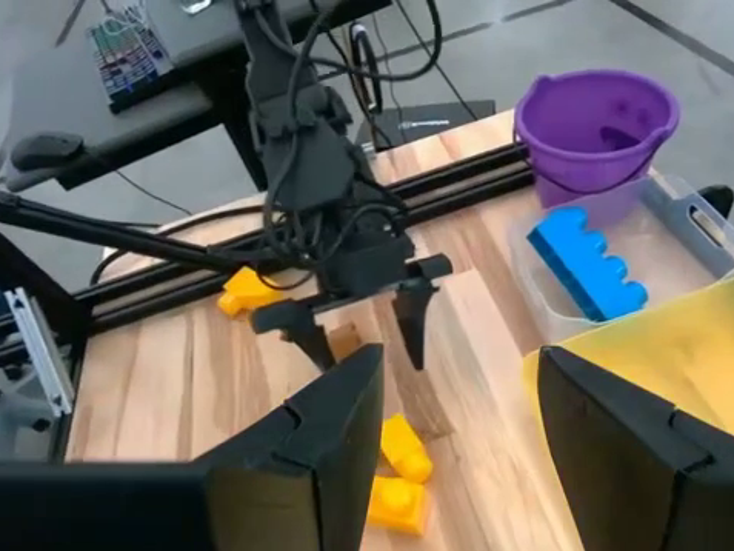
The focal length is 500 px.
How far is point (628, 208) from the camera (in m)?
0.576
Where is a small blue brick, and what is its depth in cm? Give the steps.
Pixel: (571, 247)
Endpoints: (564, 285), (604, 253)
Size in the image = sqrt((604 - 564)**2 + (285 - 253)**2) = 51 px
Real size ~ 5.2 cm
Distance = focal length * real size / size in the image = 500 * 5.2 / 51 = 51.0 cm
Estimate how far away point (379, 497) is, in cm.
41.3
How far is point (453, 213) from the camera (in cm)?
67.6
